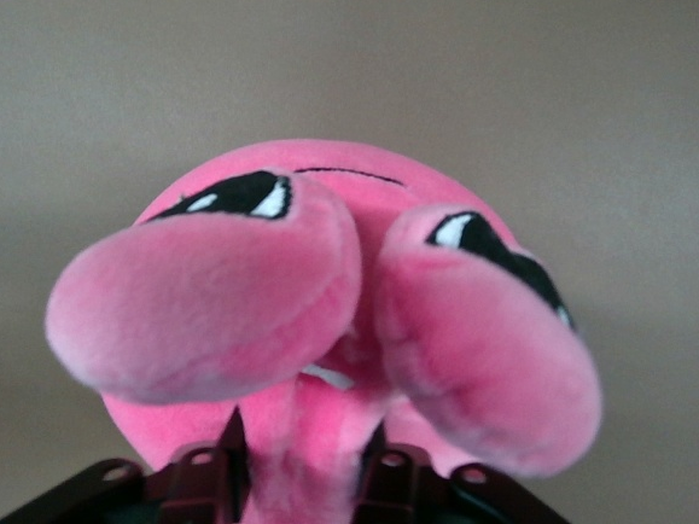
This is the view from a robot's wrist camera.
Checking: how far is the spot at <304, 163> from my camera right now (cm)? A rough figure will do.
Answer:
Looks like 23 cm.
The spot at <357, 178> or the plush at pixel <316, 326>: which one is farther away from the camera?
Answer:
The more distant is the spot at <357, 178>.
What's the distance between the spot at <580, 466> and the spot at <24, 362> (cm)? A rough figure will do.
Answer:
~31 cm
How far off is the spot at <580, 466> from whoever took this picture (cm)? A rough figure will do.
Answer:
I'd say 26 cm.
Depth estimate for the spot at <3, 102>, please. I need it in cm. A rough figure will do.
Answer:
Around 24 cm.
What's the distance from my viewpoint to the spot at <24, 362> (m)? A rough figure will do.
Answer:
Looks like 0.25 m.
